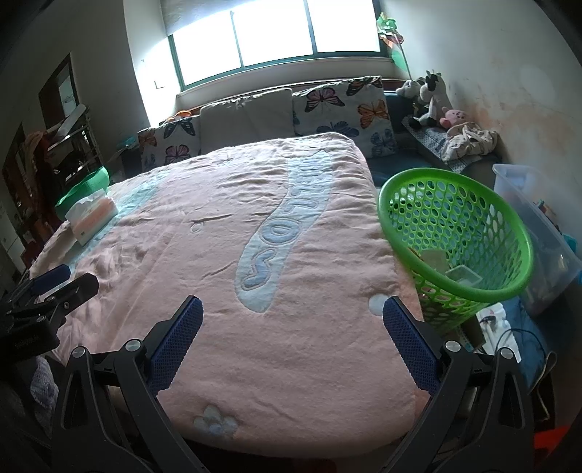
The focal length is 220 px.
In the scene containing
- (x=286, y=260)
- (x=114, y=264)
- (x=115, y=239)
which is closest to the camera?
(x=286, y=260)

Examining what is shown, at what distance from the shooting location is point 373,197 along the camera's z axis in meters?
0.326

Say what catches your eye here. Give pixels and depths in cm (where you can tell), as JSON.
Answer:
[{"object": "clear plastic bin", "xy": [538, 233]}, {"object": "green perforated basket", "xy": [451, 237], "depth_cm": 38.4}, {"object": "shelf", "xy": [69, 146]}]

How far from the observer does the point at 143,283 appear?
0.260 metres

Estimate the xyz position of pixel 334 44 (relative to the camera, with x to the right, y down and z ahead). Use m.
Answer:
(0.379, -1.740, 1.483)

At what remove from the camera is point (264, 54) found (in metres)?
1.576

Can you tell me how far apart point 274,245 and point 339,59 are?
198.2 centimetres

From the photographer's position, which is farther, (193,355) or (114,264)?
(114,264)

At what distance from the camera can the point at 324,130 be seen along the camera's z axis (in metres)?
1.114

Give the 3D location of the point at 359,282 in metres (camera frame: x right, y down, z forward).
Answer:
(0.067, 0.048, 0.214)

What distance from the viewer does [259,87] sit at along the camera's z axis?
166.7cm

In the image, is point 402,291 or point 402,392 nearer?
point 402,392

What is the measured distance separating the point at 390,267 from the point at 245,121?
1.192m

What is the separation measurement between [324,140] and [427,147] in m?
0.777

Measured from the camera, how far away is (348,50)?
1.506m

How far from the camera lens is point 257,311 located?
8.28 inches

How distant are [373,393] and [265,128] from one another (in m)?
1.253

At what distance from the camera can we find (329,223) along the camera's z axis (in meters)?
0.293
